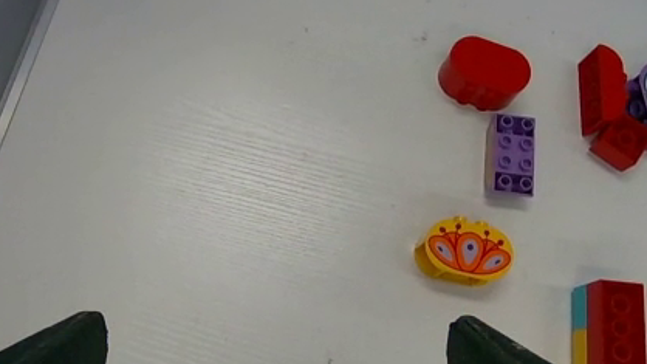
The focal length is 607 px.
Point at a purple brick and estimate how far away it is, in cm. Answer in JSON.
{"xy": [512, 154], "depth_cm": 44.7}
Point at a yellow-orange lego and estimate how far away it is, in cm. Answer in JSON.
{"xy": [466, 253], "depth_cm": 41.7}
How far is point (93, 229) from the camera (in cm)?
43.7
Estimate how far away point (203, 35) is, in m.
0.473
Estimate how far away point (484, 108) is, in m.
0.468
